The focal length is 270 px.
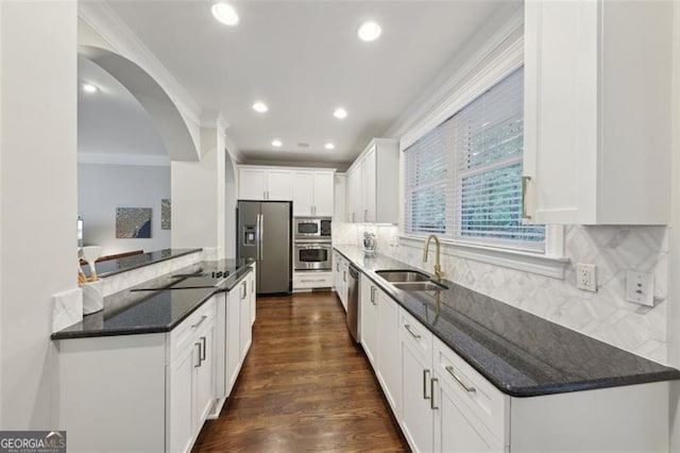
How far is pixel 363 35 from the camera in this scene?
1.83 metres

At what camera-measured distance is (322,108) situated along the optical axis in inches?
122

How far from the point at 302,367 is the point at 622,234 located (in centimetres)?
245

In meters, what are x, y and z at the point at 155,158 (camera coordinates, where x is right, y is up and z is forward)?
(-4.22, 1.55, 6.16)

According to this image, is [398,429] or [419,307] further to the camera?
[398,429]

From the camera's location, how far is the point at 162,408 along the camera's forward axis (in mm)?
1199

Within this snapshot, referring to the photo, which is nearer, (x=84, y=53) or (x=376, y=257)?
(x=84, y=53)

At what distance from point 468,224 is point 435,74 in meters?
1.33

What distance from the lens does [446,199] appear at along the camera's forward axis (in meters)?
2.32

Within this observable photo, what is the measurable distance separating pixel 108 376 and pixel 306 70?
2.39 m

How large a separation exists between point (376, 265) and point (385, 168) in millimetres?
1270

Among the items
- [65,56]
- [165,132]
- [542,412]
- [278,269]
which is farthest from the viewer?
[278,269]

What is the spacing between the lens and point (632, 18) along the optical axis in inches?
33.7

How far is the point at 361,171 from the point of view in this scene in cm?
426

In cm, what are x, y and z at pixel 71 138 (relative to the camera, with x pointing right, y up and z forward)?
(-121, 40, 121)

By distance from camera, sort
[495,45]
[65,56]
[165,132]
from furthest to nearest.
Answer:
[165,132]
[495,45]
[65,56]

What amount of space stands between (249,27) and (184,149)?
1.80 metres

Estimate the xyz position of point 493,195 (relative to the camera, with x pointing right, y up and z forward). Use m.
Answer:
(1.01, 0.21, 1.76)

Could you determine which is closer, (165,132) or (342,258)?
(165,132)

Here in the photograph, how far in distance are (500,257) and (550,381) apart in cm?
92

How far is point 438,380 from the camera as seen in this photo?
1.18m

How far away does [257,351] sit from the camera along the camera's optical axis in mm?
2836

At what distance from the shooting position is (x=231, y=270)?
8.42 ft
